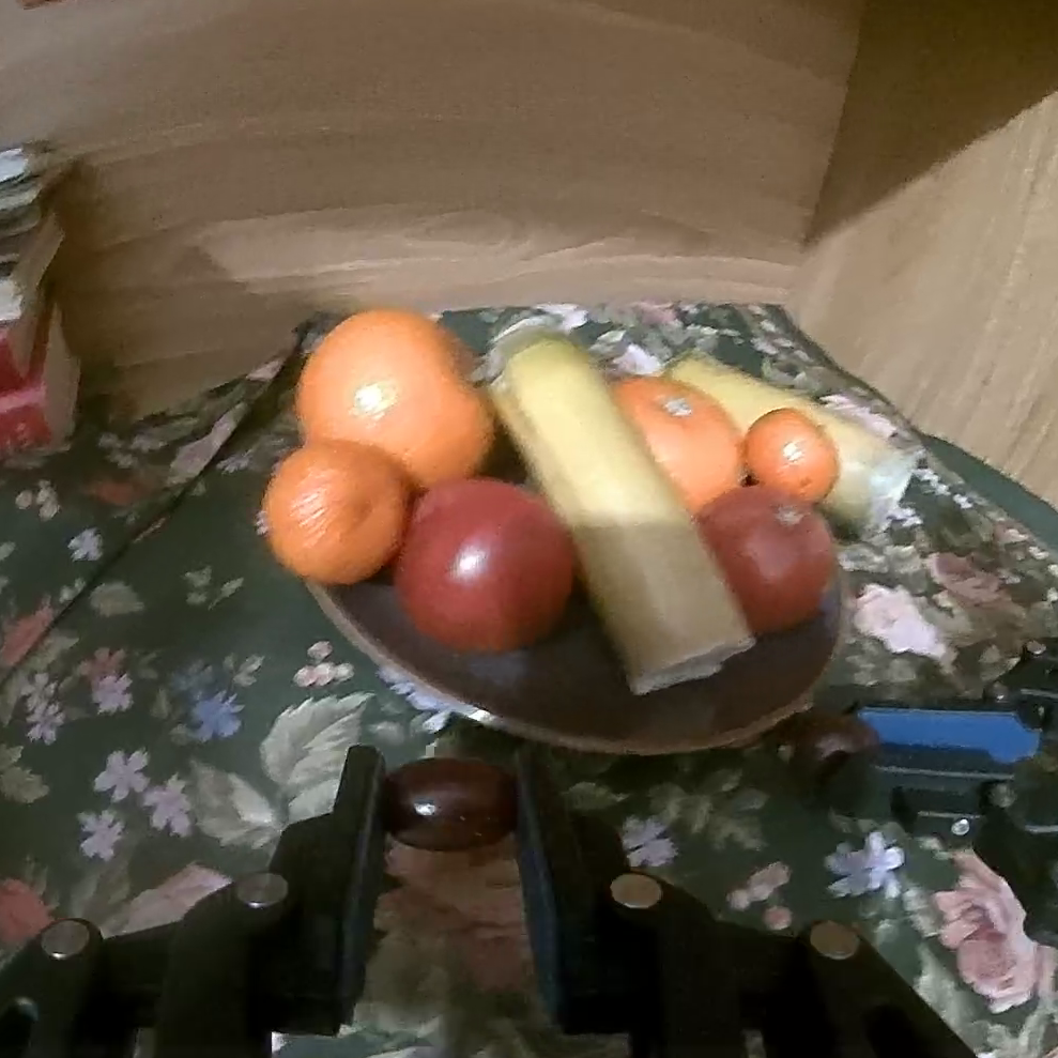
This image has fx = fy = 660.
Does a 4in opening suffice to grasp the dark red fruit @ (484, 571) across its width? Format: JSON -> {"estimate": true}
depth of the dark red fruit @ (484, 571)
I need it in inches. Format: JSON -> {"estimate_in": 6.3}
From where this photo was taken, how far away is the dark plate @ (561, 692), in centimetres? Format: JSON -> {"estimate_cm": 17.2}
